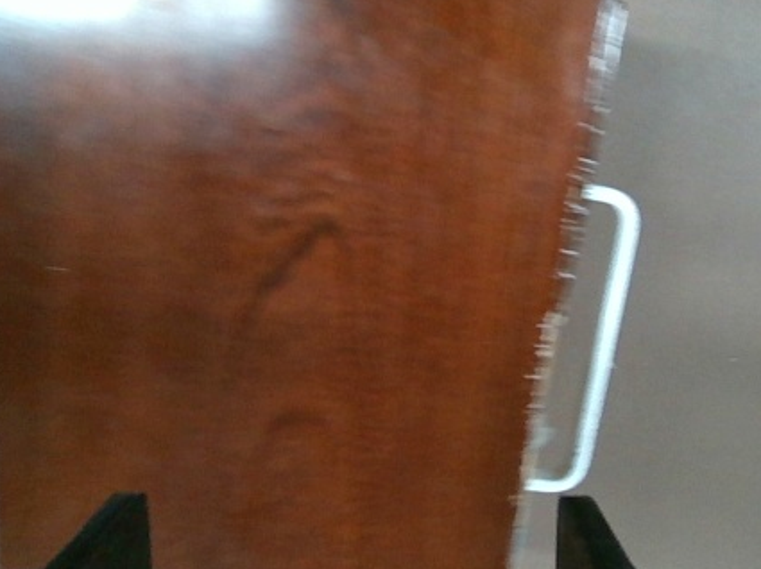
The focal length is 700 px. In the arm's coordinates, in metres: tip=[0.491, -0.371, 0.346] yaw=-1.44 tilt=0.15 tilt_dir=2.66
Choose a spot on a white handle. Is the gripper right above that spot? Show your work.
White handle: at (627, 235)
Spot straight below the gripper: (400, 343)
Offset right in the image ≈ 0.144 m
Offset up in the image ≈ 0.011 m
Image right, in the arm's axes = (cos(yaw), sin(yaw)) = (cos(-1.44), sin(-1.44)) = (0.130, -0.991)
Image up, in the arm's axes = (-sin(yaw), cos(yaw)) = (0.991, 0.130)
Move = offset right * image right + offset up * image up = 0.144 * (0.130, -0.991) + 0.011 * (0.991, 0.130) = (0.030, -0.141) m
Target = tip + move = (0.491, -0.371) + (0.030, -0.141) = (0.521, -0.512) m
Length of the move = sqrt(0.030^2 + (-0.141)^2) = 0.144 m
Lined up (within 0.02 m)? 0.144 >= 0.02, so no
